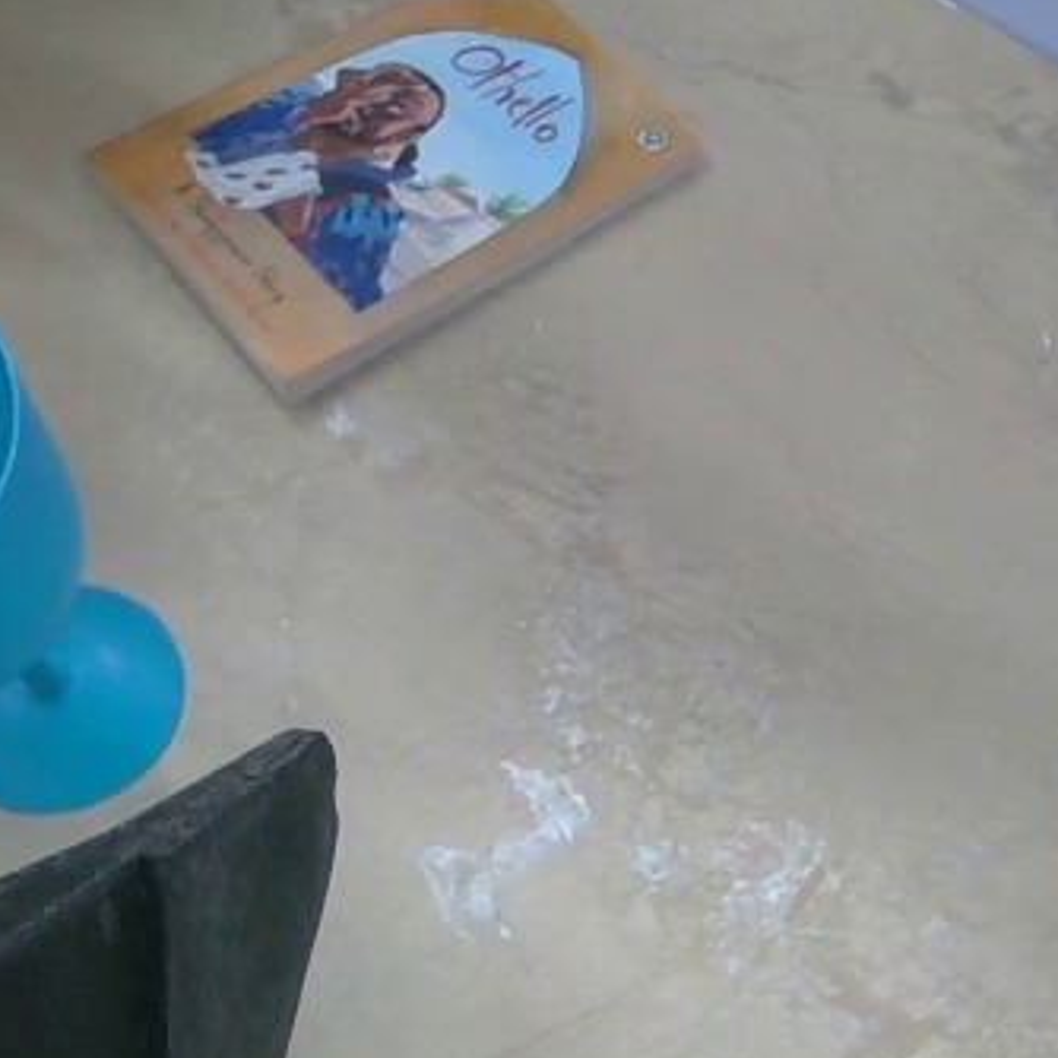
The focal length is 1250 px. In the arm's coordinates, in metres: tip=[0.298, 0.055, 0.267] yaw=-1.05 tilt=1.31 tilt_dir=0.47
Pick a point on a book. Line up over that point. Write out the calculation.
Book: at (337, 197)
Where the gripper would land: (545, 987)
Gap right in the image ≈ -0.091 m
Gap up in the image ≈ 0.282 m
Image right, in the arm's axes = (cos(yaw), sin(yaw)) = (cos(-1.05), sin(-1.05)) = (0.498, -0.867)
Image up, in the arm's axes = (-sin(yaw), cos(yaw)) = (0.867, 0.498)
Move = gap right × image right + gap up × image up = -0.091 × (0.498, -0.867) + 0.282 × (0.867, 0.498) = (0.199, 0.219) m
New position = tip + move = (0.298, 0.055) + (0.199, 0.219) = (0.497, 0.274) m
Length of the move = √(0.199² + 0.219²) = 0.296 m
Lined up already (within 0.02 m)? 0.296 ≥ 0.02, so no
